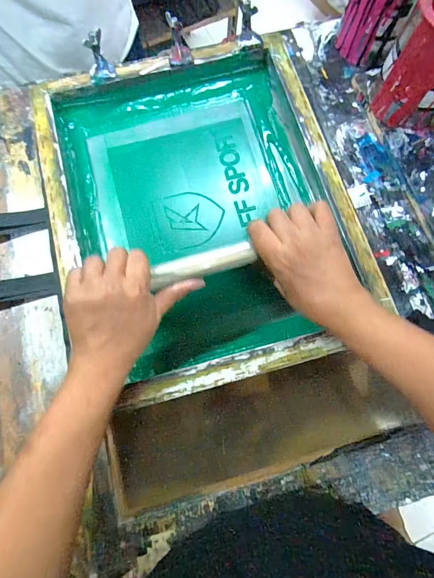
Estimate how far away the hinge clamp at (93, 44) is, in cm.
49.4
